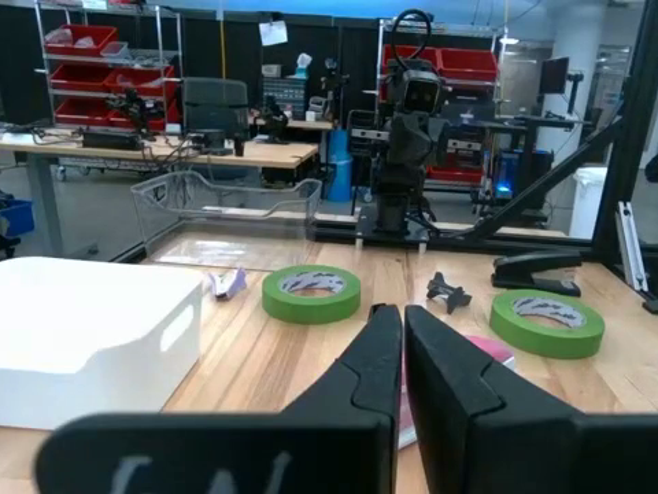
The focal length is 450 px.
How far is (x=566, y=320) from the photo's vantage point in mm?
495

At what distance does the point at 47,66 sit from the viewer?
4745mm

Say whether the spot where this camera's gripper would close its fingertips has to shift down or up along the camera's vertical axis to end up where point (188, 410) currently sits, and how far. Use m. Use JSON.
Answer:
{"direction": "down", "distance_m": 0.111}

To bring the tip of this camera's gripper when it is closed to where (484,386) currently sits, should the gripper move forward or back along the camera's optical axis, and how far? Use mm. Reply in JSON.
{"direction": "back", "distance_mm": 44}

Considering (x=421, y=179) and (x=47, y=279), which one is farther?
(x=421, y=179)

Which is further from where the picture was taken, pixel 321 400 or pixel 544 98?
pixel 544 98

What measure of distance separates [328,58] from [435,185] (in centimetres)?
174.3

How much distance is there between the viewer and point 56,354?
0.428 meters

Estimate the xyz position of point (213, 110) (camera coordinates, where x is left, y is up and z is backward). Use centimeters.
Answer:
(89.8, 106.6, -355.3)

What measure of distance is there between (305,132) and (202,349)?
431.2 centimetres

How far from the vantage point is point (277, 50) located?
4772 millimetres

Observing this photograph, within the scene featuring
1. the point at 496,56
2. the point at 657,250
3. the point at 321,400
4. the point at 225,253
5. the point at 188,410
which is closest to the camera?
the point at 321,400

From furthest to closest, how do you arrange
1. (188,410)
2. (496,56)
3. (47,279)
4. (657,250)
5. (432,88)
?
(496,56)
(657,250)
(432,88)
(47,279)
(188,410)

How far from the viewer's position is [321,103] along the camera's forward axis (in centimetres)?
461.0

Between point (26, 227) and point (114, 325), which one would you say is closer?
point (114, 325)

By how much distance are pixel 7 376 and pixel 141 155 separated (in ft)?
6.394

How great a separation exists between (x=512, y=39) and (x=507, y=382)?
5088mm

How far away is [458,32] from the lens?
4.407 m

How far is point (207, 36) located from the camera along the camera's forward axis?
4.835m

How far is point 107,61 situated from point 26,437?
17.179ft

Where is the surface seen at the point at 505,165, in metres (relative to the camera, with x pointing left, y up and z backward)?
(-1.674, 0.775, -4.094)

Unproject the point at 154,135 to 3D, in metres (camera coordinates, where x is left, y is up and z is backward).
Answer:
(1.012, 0.651, -2.670)

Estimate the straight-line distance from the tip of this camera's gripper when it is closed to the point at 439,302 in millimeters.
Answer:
470

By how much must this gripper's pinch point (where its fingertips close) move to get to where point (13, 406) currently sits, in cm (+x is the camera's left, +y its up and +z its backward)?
(24.6, -9.5, -22.7)

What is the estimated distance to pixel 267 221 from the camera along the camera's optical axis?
0.664 meters

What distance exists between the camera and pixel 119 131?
7.585 feet

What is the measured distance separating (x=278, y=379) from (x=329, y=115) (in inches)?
175.21
